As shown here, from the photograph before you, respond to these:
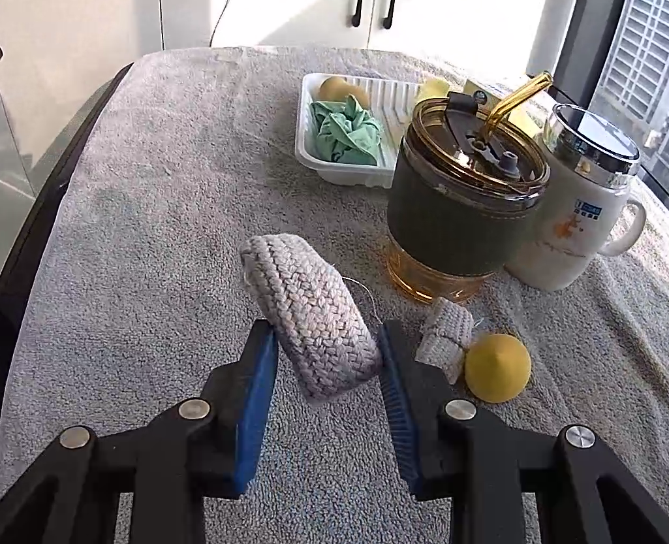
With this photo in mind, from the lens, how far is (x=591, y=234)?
23.5 centimetres

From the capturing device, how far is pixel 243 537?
15.8 cm

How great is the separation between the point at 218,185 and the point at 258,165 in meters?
0.046

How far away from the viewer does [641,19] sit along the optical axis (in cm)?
58.8

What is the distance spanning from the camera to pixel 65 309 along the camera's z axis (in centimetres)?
22.4

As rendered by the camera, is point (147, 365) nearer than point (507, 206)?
No

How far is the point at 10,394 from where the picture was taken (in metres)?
0.177

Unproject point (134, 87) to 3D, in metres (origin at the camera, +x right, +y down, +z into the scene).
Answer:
(-0.261, -0.234, 0.437)

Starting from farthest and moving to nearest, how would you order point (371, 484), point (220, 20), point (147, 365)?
point (220, 20) → point (147, 365) → point (371, 484)

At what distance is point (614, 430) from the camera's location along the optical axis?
0.674ft

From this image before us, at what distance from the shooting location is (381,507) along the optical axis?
0.577 ft

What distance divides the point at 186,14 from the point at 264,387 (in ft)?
2.307

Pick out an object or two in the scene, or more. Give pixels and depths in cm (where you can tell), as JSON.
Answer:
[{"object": "grey knitted roll", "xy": [312, 313], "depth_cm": 11.2}, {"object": "yellow lemon-shaped sponge", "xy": [498, 369], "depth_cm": 20.1}, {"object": "grey towel-covered table", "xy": [171, 206], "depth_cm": 29.9}, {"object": "white tray", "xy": [309, 140], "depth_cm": 33.9}, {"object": "green-sleeved amber tumbler", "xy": [465, 212], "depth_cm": 19.3}, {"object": "green cloth", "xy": [348, 130]}]

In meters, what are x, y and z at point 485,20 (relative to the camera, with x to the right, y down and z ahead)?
(0.313, -0.499, 0.658)

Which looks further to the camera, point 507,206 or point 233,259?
point 233,259

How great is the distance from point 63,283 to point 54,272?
15 millimetres

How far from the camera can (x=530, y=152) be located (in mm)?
212

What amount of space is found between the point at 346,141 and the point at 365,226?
0.069 metres
